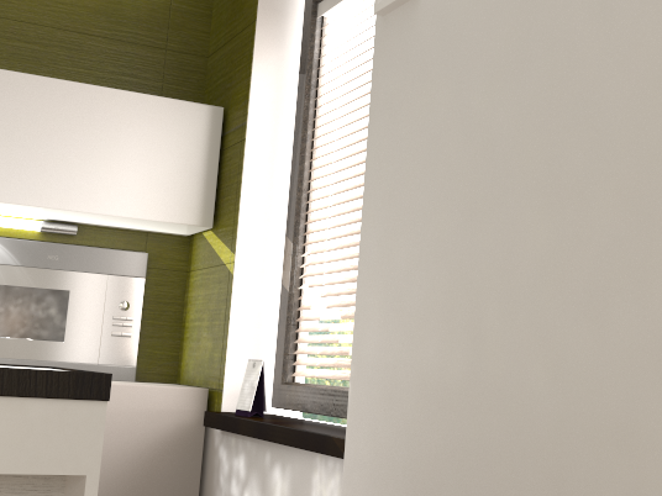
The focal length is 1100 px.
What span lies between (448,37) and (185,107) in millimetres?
1850

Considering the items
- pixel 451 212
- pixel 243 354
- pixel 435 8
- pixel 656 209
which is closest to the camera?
pixel 656 209

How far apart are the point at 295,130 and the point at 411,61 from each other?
1435mm

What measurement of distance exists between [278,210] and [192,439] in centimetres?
80

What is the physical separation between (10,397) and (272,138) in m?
1.76

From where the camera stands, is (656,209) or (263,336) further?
(263,336)

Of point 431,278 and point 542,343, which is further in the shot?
point 431,278

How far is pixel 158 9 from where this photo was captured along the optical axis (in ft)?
13.7

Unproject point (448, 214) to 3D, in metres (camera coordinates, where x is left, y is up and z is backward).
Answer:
(-0.22, 0.06, -2.07)

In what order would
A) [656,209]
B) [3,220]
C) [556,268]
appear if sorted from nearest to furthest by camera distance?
[656,209] < [556,268] < [3,220]

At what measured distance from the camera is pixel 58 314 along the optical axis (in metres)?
3.95

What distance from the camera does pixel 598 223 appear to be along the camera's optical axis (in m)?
1.62

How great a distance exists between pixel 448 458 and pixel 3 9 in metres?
2.71

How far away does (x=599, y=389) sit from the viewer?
1.58 m

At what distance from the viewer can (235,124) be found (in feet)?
12.5

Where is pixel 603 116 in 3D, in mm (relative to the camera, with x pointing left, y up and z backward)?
(-416, 201, -1641)

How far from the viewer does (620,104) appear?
1.60m

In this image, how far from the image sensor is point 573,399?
164 cm

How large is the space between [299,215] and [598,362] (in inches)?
82.7

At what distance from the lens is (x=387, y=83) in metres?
2.40

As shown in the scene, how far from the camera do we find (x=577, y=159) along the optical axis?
169cm

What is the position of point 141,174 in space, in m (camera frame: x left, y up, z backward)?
(0.64, 0.25, -3.77)

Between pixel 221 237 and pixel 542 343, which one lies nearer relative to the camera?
pixel 542 343
